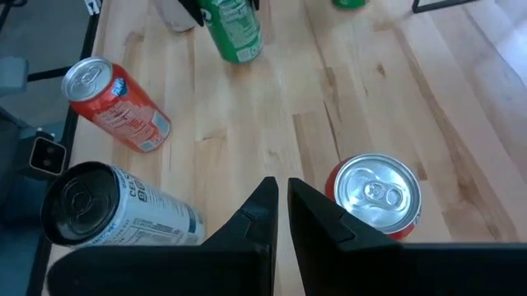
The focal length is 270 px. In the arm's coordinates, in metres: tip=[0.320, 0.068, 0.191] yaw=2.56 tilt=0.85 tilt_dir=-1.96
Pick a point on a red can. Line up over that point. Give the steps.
Red can: at (372, 185)
Spot straight below the gripper: (312, 247)
Gap right in the picture ~ 0.046 m
Gap up in the picture ~ 0.024 m
Picture right, in the arm's axes = (cos(yaw), sin(yaw)) = (cos(2.56), sin(2.56)) = (-0.836, 0.549)
Picture up, in the arm's axes = (-sin(yaw), cos(yaw)) = (-0.549, -0.836)
Move = gap right * picture right + gap up * picture up = 0.046 * (-0.836, 0.549) + 0.024 * (-0.549, -0.836) = (-0.052, 0.005) m
Goal = tip + move = (0.320, 0.068) + (-0.052, 0.005) = (0.268, 0.073) m
Length of the move = sqrt((-0.052)**2 + 0.005**2) = 0.052 m
Lined up to begin with (within 0.02 m)? 0.052 >= 0.02, so no
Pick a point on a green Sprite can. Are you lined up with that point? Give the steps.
Green Sprite can: at (229, 15)
Spot straight below the gripper: (312, 247)
Gap right in the picture ~ -0.068 m
Gap up in the picture ~ 0.229 m
Picture right, in the arm's axes = (cos(yaw), sin(yaw)) = (cos(2.56), sin(2.56)) = (-0.836, 0.549)
Picture up, in the arm's axes = (-sin(yaw), cos(yaw)) = (-0.549, -0.836)
Move = gap right * picture right + gap up * picture up = -0.068 * (-0.836, 0.549) + 0.229 * (-0.549, -0.836) = (-0.069, -0.229) m
Goal = tip + move = (0.320, 0.068) + (-0.069, -0.229) = (0.251, -0.161) m
Length of the move = sqrt((-0.069)**2 + (-0.229)**2) = 0.239 m
Lined up (within 0.02 m)? 0.239 >= 0.02, so no
